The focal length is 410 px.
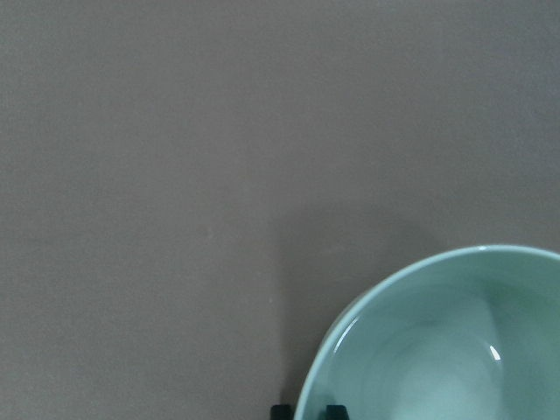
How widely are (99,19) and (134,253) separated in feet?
0.298

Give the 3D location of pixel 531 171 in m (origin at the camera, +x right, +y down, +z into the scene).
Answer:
(0.100, -0.016, 0.162)

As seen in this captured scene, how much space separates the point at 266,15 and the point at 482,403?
0.172 metres

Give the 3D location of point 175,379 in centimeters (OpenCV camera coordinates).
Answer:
(-3.9, 6.2, 15.2)

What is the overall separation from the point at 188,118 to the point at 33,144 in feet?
0.192

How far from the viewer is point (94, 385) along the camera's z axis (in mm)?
150

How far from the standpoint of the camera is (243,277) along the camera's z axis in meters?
0.155

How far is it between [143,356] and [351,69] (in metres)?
0.135

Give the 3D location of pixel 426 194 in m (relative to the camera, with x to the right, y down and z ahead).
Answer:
(0.057, -0.007, 0.159)

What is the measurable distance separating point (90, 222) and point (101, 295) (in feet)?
0.090

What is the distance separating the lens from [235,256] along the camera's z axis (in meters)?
0.155

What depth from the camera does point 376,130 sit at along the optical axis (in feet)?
0.523

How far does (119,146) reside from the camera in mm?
154

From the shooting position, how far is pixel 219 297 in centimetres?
15.4

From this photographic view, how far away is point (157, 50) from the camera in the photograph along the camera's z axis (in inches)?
6.16

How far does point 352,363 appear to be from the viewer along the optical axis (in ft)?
0.498

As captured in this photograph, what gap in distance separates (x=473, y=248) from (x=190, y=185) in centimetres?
10.5

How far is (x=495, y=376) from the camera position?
15.5cm
